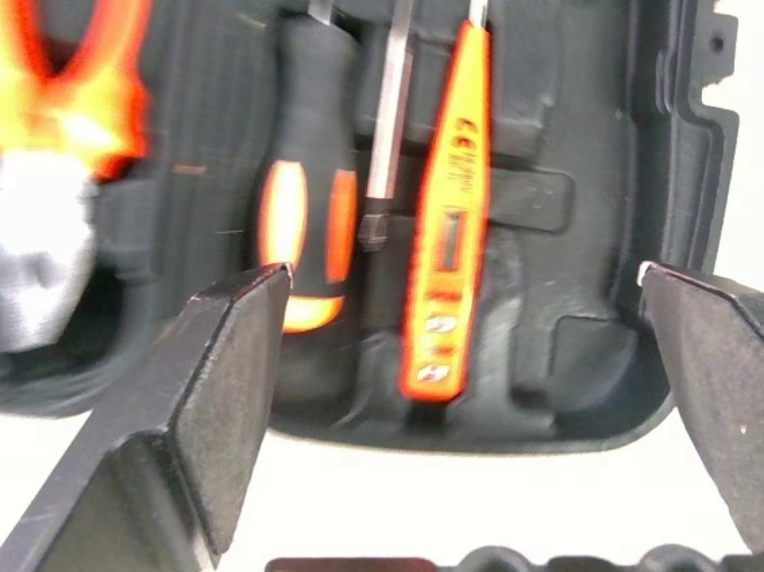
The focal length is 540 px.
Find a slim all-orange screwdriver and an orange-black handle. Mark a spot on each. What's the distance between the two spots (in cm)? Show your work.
Slim all-orange screwdriver: at (451, 211), depth ≈ 14.7 cm
Orange-black handle: at (308, 186), depth ≈ 14.0 cm
Offset across the image ≈ 3.8 cm
Depth offset = 14.7 - 14.0 = 0.7 cm
Distance = √(offset across the image² + depth offset²) = √(3.8² + 0.7²) = 3.9 cm
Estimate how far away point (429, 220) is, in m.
0.15
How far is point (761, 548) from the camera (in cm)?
6.9
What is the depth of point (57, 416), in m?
0.13
